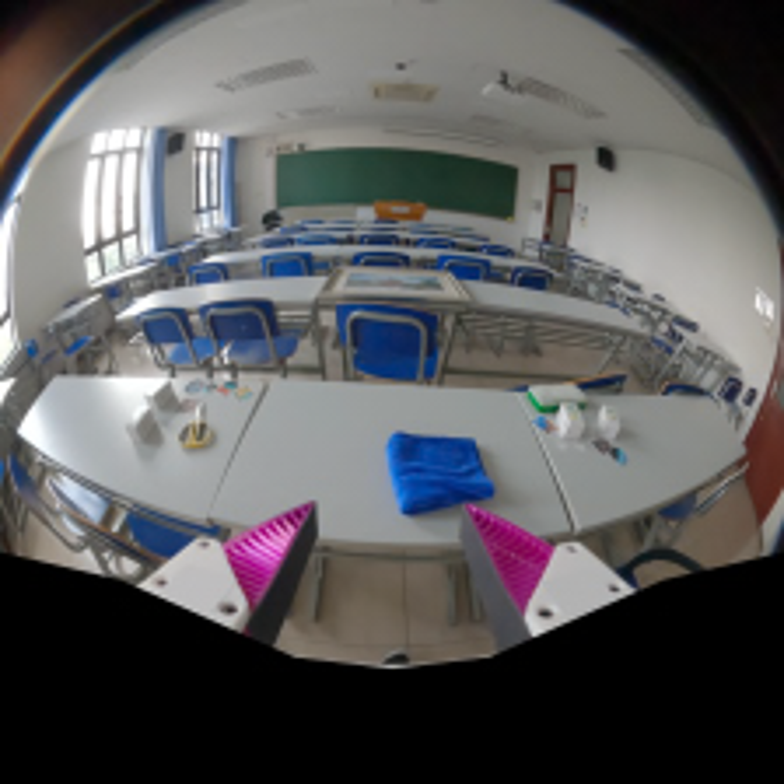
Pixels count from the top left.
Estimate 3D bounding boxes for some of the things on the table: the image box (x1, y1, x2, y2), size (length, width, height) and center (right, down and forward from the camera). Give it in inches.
1. blue folded towel: [385, 430, 494, 514]; [6.4, 5.5, 1.6]; [3.0, 5.2, 19.6] in

